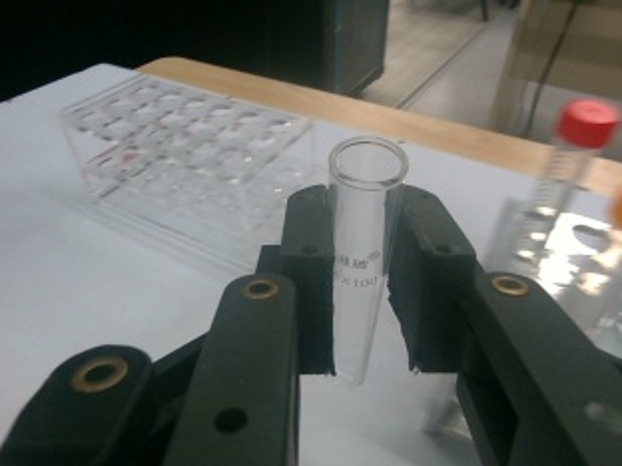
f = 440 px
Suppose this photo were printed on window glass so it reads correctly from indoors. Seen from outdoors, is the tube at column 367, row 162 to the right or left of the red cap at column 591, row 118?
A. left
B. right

B

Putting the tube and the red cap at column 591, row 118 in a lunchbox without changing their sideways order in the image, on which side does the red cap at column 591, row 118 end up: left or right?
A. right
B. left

A

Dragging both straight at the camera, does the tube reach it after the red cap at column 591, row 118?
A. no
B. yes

A

